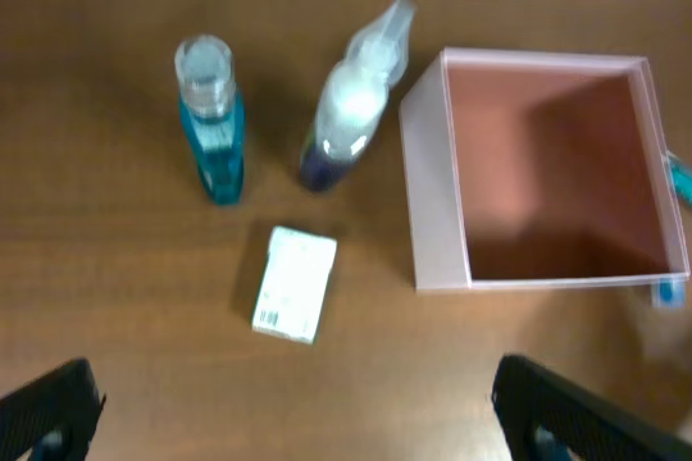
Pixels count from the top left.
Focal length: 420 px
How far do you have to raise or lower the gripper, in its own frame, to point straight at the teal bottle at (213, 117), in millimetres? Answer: The gripper should go 27 millimetres up.
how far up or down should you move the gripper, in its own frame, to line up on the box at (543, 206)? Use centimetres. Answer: You'd move 9.3 centimetres down.
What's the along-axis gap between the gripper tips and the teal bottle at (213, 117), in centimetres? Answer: About 17.0 centimetres along the axis.
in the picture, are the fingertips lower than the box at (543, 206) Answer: Yes.
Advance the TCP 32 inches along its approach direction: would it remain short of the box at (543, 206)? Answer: no
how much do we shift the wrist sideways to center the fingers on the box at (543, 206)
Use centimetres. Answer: My estimate is 24.9 centimetres right.
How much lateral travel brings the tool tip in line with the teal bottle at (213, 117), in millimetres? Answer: Around 50 millimetres left.
